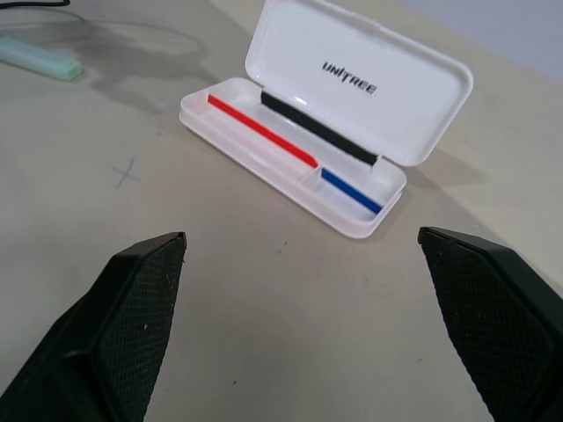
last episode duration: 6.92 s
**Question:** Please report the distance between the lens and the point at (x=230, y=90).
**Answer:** Around 0.340 m.

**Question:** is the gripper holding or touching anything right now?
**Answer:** No, the jaws are open with nothing between them.

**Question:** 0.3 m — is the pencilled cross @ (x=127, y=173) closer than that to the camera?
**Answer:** Yes

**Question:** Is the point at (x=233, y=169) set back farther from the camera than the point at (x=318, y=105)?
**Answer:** No

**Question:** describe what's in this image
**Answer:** An open white Unitree case with red, black and blue strips in it sits on a light, marked tabletop, with two black gripper jaws in the foreground and a pale green object at the upper left.

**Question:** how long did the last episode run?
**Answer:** The last episode ran for 6.92 s.

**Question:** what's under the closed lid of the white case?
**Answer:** The lid is actually open, and red, black and blue strips are visible inside the case.

